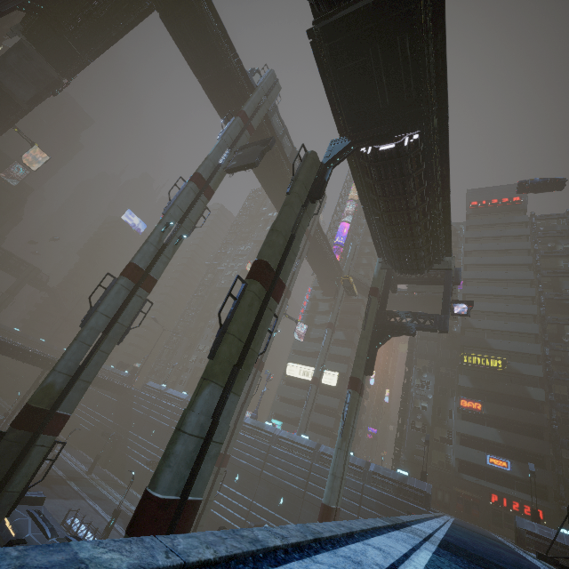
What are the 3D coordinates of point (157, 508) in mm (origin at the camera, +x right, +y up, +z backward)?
(-3757, -6658, -8438)

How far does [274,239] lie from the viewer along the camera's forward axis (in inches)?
523

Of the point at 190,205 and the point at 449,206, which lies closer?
the point at 449,206

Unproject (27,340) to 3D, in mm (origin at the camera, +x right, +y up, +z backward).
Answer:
(-60727, -13110, -67125)

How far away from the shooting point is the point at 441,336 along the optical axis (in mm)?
46188

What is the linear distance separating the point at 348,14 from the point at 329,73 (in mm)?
2414

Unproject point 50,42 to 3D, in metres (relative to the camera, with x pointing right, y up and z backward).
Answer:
(-26.14, 27.04, -31.75)

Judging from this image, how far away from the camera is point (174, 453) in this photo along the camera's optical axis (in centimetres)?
910

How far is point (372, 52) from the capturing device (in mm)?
13297

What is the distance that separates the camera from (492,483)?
32594mm

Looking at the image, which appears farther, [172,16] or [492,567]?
[172,16]

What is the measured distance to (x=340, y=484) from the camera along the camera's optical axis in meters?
21.0

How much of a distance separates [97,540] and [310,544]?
2.13 metres

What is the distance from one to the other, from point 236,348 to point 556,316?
178ft

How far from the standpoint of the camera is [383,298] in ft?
92.1

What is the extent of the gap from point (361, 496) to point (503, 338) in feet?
96.2

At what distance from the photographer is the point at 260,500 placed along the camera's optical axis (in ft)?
109

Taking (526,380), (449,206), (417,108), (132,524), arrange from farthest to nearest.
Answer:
(526,380) > (449,206) > (417,108) > (132,524)

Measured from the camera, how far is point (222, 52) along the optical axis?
87.6 ft

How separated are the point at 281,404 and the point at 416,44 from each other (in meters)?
50.5

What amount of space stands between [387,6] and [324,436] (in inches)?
1913

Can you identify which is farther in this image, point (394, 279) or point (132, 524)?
point (394, 279)

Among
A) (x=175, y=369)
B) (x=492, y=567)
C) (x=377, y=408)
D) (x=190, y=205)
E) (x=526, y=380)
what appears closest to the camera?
(x=492, y=567)
